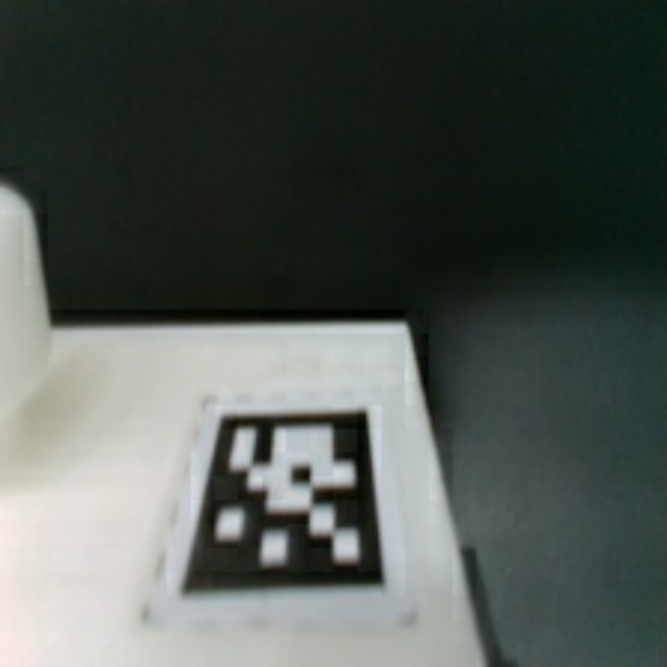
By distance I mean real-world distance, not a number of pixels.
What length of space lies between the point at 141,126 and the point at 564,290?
2.99 inches

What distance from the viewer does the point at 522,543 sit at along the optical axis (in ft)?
0.317

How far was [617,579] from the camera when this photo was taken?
0.098 m

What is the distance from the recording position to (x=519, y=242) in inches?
3.31

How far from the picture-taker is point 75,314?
0.283 feet

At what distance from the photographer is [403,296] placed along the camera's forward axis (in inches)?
3.38

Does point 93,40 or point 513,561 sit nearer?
point 93,40

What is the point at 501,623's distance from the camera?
0.331ft

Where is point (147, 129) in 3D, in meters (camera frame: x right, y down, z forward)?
(-0.032, -0.019, 0.080)

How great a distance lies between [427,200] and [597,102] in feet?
0.096

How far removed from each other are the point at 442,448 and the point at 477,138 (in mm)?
34

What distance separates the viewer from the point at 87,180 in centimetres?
8.1

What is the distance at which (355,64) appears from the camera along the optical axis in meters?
0.078

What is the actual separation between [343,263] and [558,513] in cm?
5.2

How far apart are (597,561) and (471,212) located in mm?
51

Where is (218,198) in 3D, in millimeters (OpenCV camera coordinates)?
(-21, -13, 82)

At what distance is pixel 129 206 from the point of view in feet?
0.271

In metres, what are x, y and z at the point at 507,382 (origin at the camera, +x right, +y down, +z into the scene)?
(0.032, 0.006, 0.089)
